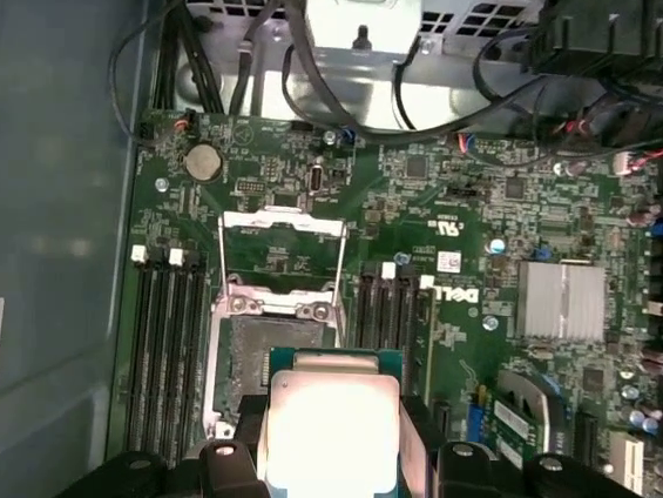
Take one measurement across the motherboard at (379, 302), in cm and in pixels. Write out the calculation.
Real size ≈ 30.1 cm
Edges: (123, 283), (646, 322)
Size in pixels = √((646 - 123)² + (322 - 283)²) = 524 px
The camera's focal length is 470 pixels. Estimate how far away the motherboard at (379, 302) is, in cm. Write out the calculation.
Depth = focal length · real size / size in pixels = 470 · 30.1 / 524 = 27.0 cm
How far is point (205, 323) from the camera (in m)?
0.26
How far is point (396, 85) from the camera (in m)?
0.28
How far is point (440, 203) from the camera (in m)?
0.27
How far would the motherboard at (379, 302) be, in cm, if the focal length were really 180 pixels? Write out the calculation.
Depth = focal length · real size / size in pixels = 180 · 30.1 / 524 = 10.3 cm
